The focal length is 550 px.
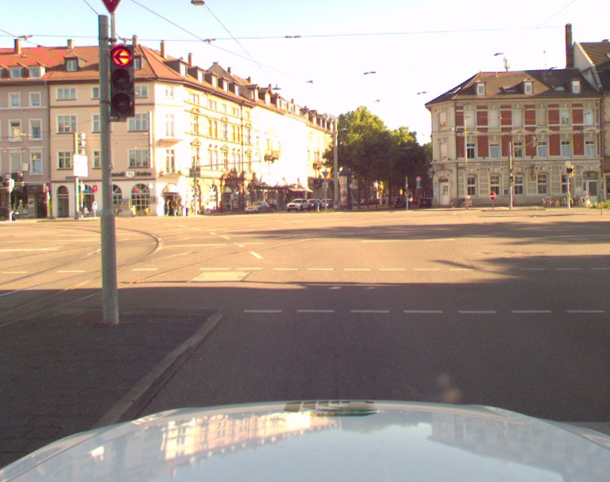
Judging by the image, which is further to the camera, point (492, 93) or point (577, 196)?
point (492, 93)

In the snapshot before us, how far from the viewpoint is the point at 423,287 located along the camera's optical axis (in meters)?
8.87

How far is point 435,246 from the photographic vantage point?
48.5ft

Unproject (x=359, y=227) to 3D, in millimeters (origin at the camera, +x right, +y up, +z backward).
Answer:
(2285, 589, -23056)

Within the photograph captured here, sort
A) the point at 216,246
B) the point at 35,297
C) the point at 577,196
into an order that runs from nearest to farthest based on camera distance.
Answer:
1. the point at 35,297
2. the point at 216,246
3. the point at 577,196

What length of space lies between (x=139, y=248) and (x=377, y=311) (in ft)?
34.0

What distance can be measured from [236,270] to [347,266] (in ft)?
7.39

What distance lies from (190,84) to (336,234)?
45.7 metres

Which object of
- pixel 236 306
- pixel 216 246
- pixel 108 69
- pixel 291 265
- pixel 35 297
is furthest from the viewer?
pixel 216 246

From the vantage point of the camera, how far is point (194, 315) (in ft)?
22.7

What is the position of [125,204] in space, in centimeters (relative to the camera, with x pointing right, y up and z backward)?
(-1873, 387, -5817)

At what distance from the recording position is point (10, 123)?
5882 cm

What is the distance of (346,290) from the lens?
8.59 m

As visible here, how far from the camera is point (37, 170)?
59.1m

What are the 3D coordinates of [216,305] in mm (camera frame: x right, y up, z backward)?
(-1167, -826, -7474)

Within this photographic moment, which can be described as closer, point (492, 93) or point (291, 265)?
point (291, 265)

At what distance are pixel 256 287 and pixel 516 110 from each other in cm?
5432

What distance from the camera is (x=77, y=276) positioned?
10399 millimetres

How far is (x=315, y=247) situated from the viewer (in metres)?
15.0

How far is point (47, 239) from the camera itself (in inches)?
802

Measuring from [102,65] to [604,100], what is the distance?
6059cm

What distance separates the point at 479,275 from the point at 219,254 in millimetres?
6430
